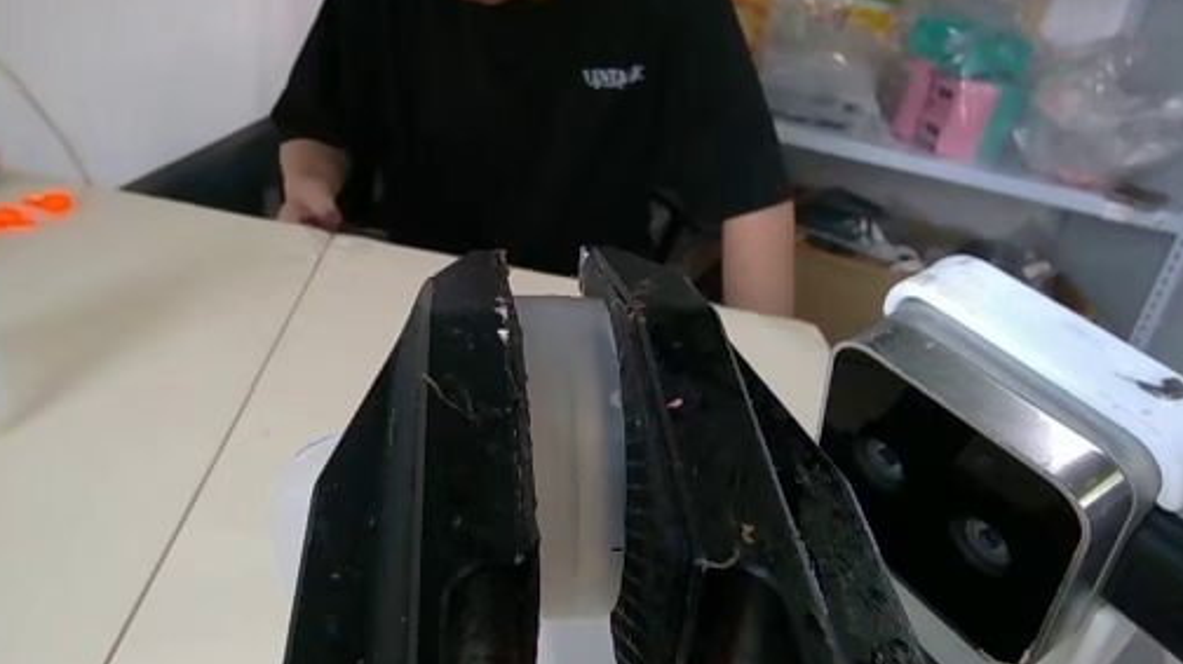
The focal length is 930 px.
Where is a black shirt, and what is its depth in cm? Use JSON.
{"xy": [522, 125], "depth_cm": 100.0}
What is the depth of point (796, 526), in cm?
6.5
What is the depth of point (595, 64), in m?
0.964
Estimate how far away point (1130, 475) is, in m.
0.108
